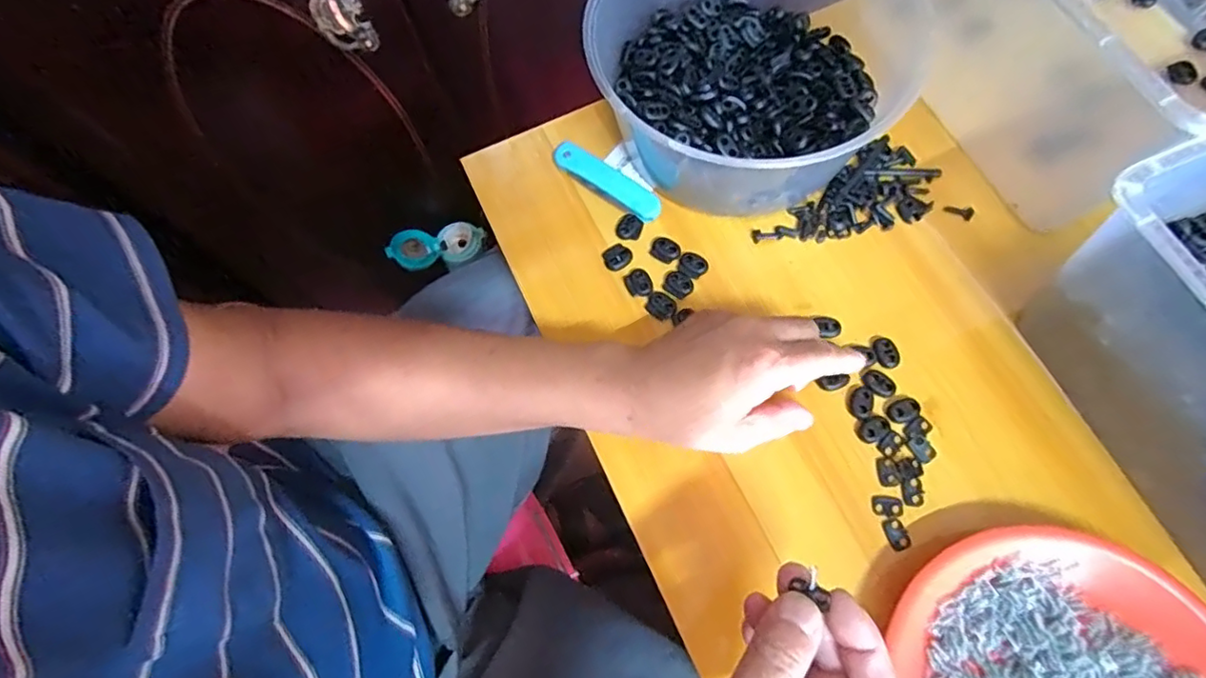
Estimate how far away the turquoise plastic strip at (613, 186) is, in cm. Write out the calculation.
Edges: (555, 147), (659, 214)
Physical span: about 9.7 cm
Span in the image = sqrt((659 - 555)^2 + (214 - 147)^2) = 124 px
Focal length: about 590 px
Depth = focal length * physical span / span in the image = 590 * 9.7 / 124 = 46.2 cm
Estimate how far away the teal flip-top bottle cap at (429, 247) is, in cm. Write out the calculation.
Edges: (385, 253), (486, 237)
Physical span: about 13.7 cm
Span in the image = sqrt((486 - 385)^2 + (253 - 237)^2) = 102 px
Depth = focal length * physical span / span in the image = 590 * 13.7 / 102 = 79.2 cm
